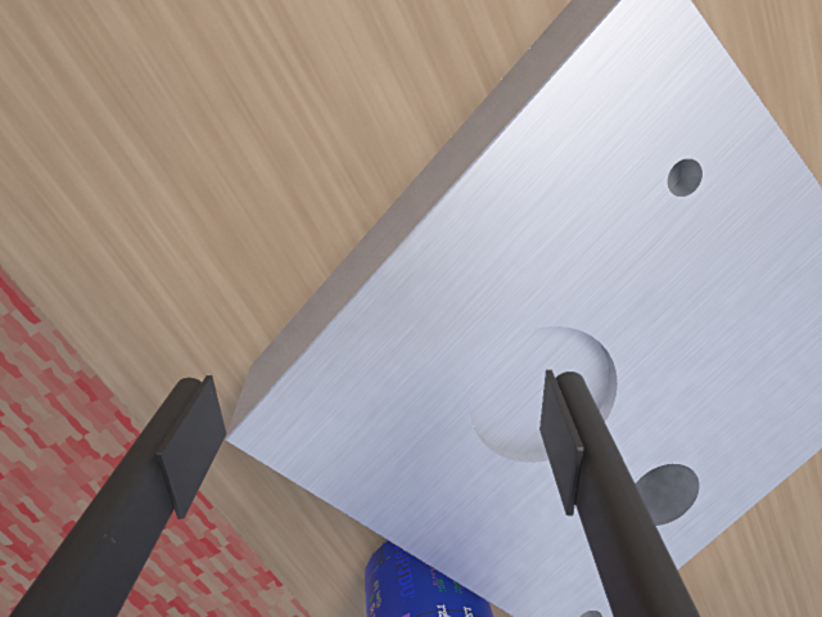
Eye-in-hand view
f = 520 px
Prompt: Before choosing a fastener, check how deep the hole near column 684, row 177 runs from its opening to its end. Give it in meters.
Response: about 0.010 meters

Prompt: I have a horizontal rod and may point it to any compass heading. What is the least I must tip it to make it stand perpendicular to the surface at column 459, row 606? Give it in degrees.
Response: about 0 degrees

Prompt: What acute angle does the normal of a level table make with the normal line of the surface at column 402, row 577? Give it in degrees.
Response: about 90 degrees

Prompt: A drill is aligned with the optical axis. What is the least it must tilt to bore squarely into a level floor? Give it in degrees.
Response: about 21 degrees

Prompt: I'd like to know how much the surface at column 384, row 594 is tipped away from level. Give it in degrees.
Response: about 90 degrees

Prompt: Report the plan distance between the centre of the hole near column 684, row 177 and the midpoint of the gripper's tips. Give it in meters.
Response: about 0.099 meters

